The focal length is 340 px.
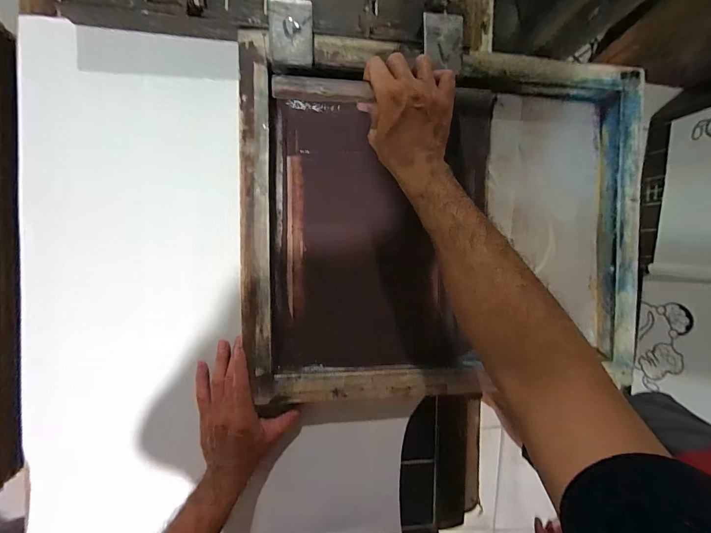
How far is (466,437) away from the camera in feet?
1.71

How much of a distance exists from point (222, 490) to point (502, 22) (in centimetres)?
163.6

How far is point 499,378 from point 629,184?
0.40m

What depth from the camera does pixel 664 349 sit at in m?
1.21

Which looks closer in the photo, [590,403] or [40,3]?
[590,403]

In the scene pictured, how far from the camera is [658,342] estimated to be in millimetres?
1240

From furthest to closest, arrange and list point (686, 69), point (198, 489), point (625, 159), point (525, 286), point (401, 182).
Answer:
point (686, 69) > point (625, 159) > point (198, 489) > point (401, 182) > point (525, 286)

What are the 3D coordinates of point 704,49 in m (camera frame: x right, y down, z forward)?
(1.125, -0.701, 1.105)

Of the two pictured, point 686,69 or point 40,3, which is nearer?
point 40,3

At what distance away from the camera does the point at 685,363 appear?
114.9 centimetres

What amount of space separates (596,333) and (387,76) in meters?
0.49

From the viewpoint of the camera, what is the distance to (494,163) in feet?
1.66

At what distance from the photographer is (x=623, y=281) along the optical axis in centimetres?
50.3

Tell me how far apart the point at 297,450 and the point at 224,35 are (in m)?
0.65

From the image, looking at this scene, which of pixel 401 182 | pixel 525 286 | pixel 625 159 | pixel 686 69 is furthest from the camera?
pixel 686 69

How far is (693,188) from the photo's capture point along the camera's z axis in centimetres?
115.4

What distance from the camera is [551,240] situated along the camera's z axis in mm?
524

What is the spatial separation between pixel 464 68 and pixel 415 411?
0.48 m

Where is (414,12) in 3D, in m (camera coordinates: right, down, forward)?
(0.082, -0.357, 0.479)

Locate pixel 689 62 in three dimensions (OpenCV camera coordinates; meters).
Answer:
(1.128, -0.690, 1.157)

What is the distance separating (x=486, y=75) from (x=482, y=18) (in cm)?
10.1

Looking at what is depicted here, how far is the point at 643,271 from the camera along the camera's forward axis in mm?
1284

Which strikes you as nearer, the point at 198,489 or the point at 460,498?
the point at 198,489
